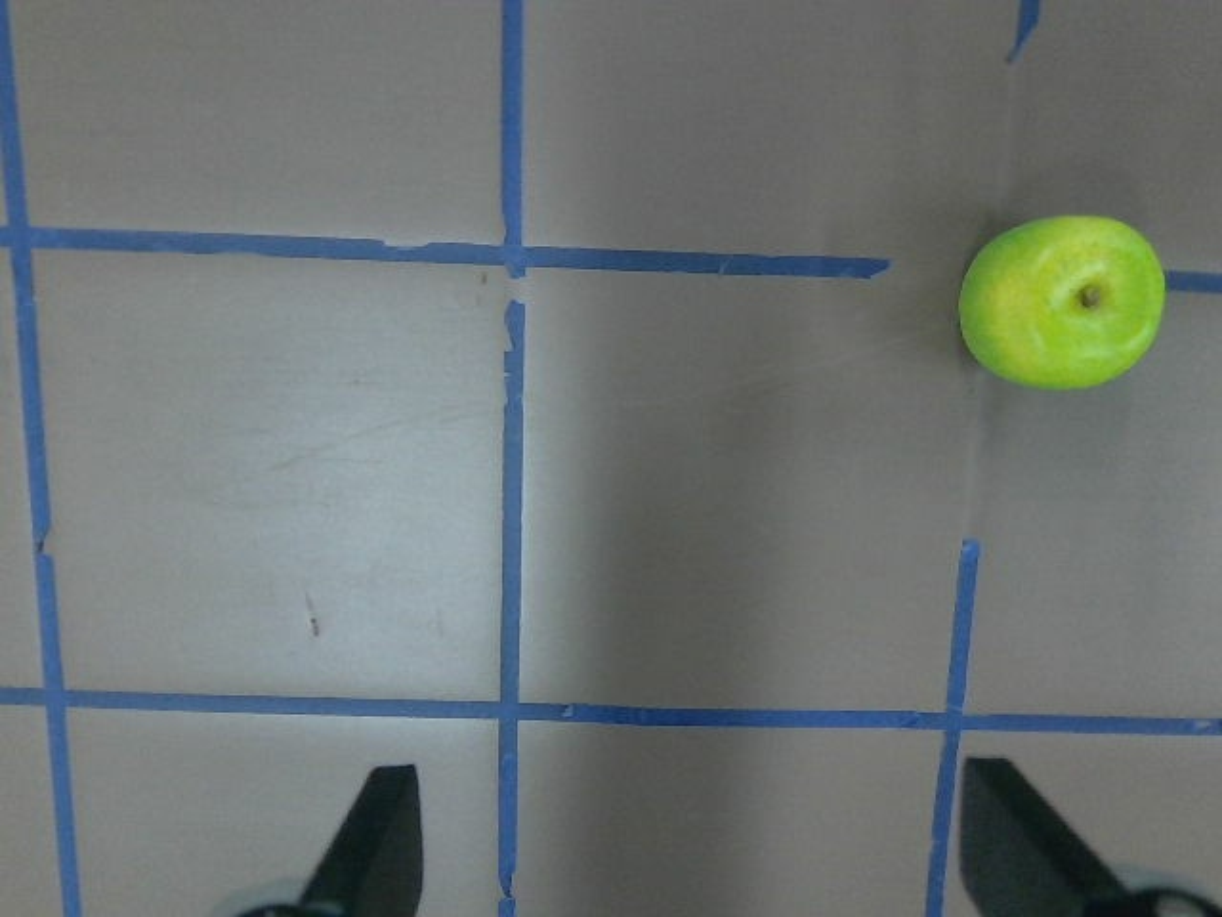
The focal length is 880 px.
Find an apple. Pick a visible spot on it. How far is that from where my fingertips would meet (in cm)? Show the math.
Where the fingertips would meet: pixel (684, 779), depth ≈ 16.0 cm
Apple: pixel (1064, 302), depth ≈ 38.3 cm
Ahead = object depth - fingertip depth = 38.3 - 16.0 = 22.3 cm
Right of the fingertips ≈ 18.1 cm
Down from the fingertips ≈ -12.5 cm
Distance = √(ahead² + right² + down²) = √(22.3² + 18.1² + (-12.5)²) = 31.3 cm
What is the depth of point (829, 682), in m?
0.47
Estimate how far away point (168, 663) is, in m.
0.46
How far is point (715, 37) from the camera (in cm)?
41.8
